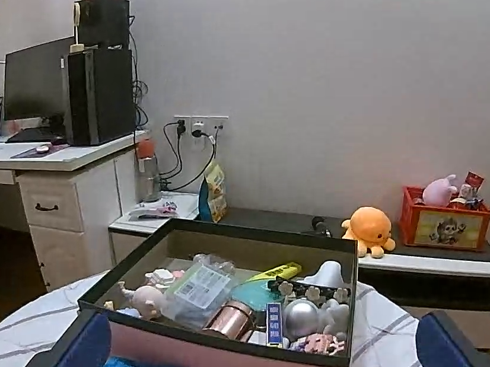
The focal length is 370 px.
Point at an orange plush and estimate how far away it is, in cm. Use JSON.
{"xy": [368, 225], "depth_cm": 118.0}
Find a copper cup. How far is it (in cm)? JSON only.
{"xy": [230, 318], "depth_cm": 34.7}
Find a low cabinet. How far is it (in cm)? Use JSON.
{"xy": [435, 267], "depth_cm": 110.3}
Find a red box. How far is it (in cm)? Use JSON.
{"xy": [446, 222], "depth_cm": 119.1}
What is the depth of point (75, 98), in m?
1.196
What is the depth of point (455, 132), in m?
1.272
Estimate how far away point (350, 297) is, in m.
0.373
